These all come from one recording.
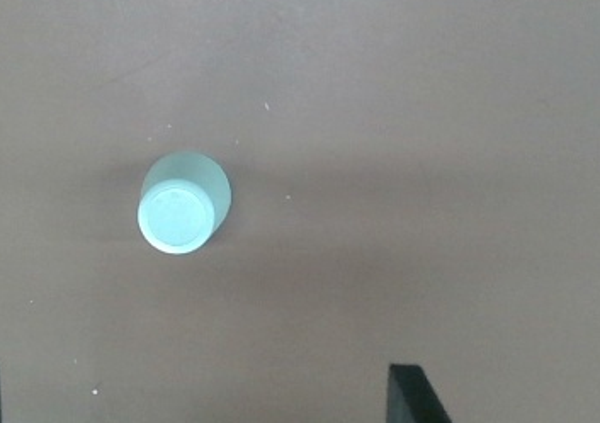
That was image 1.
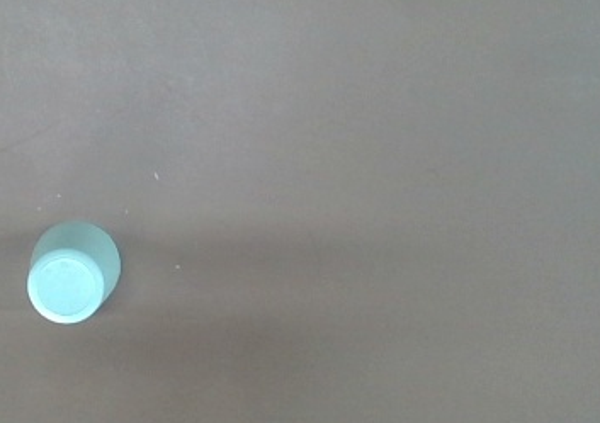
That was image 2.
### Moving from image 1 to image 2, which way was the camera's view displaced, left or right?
right

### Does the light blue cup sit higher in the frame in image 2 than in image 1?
no

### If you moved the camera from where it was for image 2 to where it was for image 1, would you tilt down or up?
down

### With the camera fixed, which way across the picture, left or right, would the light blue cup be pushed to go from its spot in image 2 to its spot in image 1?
right

